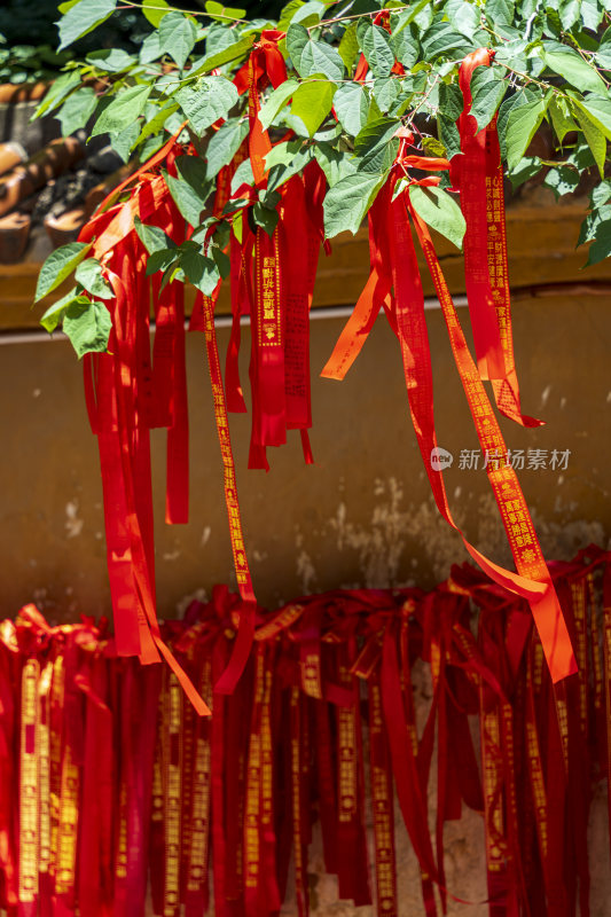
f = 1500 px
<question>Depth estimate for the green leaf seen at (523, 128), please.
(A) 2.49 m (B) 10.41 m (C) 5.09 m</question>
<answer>A</answer>
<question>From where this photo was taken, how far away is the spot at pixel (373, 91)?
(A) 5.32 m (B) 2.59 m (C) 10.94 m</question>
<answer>B</answer>
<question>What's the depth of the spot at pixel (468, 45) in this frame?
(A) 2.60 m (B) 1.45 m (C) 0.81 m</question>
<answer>A</answer>
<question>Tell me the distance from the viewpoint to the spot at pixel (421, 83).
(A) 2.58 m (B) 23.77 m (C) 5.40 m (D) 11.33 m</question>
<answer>A</answer>
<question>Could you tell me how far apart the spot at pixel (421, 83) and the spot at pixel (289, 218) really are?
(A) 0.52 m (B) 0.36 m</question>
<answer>B</answer>
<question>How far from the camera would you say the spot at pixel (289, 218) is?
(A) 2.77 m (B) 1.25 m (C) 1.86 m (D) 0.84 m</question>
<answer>A</answer>
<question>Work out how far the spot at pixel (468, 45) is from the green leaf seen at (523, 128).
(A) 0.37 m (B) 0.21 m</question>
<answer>B</answer>
